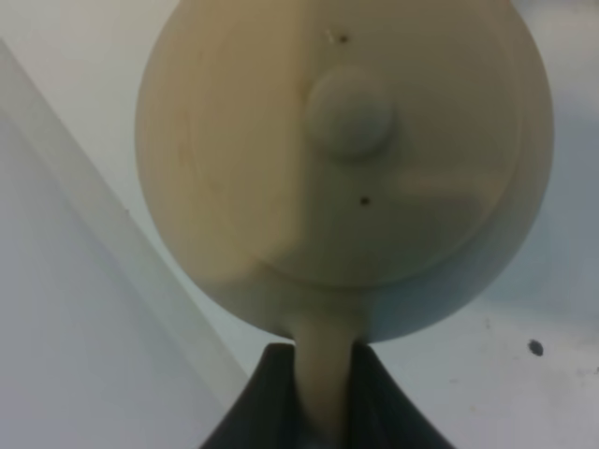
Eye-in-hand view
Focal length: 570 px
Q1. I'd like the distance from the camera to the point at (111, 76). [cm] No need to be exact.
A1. Maybe 31 centimetres.

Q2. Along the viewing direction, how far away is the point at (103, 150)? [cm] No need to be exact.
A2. The camera is 35 centimetres from the point at (103, 150).

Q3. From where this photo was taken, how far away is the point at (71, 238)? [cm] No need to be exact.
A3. Roughly 37 centimetres from the viewpoint.

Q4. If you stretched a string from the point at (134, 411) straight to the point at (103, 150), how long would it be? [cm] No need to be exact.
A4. That's roughly 17 centimetres.

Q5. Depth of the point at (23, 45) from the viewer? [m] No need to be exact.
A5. Its depth is about 0.34 metres.

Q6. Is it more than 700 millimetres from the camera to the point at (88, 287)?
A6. no

